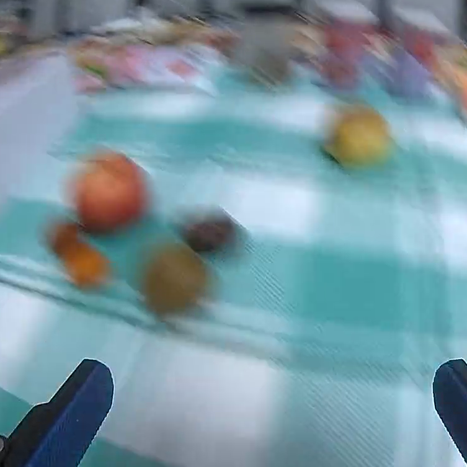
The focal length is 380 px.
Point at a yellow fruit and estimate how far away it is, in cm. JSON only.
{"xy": [359, 136], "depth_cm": 31.7}
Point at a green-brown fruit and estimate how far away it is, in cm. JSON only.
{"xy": [175, 277], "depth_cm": 20.9}
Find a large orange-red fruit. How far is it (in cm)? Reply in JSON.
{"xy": [110, 191], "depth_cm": 25.4}
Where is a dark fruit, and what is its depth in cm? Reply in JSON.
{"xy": [210, 231], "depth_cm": 25.4}
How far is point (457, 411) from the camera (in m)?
0.09
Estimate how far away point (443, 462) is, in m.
0.16
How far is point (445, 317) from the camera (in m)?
0.23
